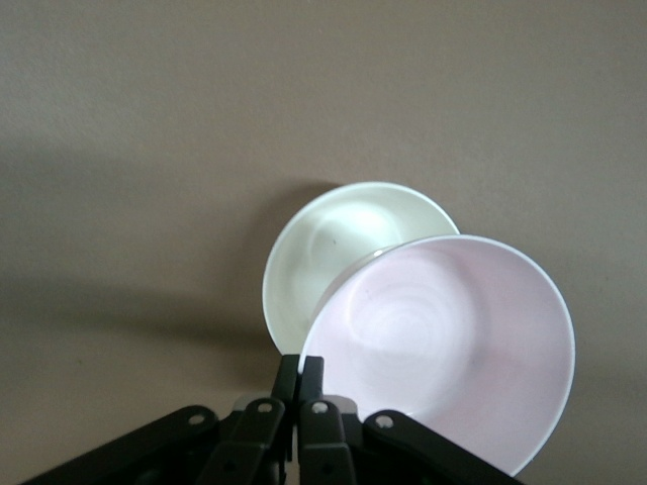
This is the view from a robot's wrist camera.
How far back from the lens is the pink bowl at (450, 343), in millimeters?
The pink bowl at (450, 343) sits about 195 millimeters away.
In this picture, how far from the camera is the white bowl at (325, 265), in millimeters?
Estimated at 235 millimeters.
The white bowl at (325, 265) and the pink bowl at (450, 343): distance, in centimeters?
approx 8.3 centimeters
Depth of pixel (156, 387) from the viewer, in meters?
The depth is 0.231 meters.
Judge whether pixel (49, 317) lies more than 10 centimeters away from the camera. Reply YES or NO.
YES
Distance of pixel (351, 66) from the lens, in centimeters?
Approximately 22.7 centimeters.
